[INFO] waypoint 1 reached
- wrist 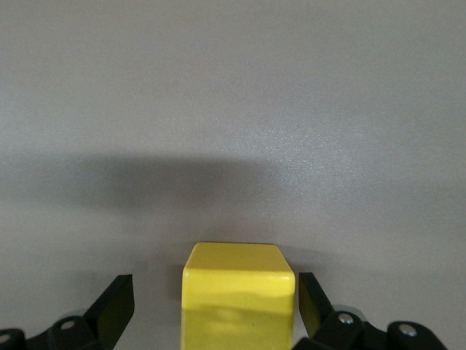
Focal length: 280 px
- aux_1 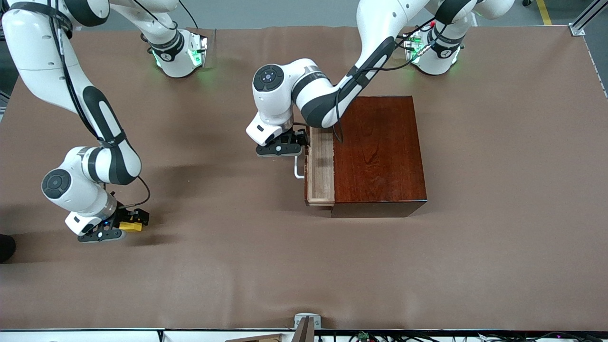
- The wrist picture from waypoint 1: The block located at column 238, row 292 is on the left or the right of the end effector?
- right
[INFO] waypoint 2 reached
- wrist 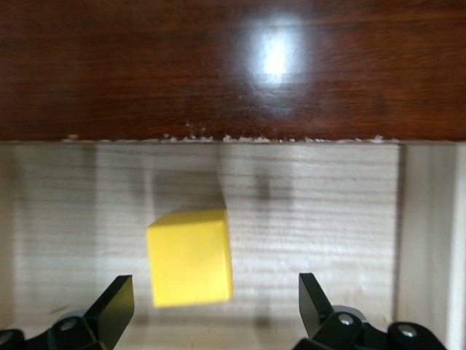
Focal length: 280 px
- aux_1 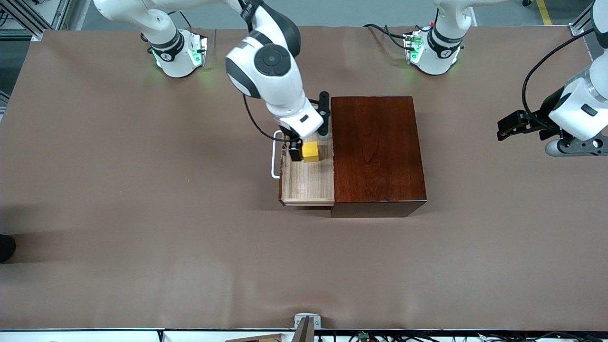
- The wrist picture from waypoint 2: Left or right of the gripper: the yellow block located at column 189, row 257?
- left
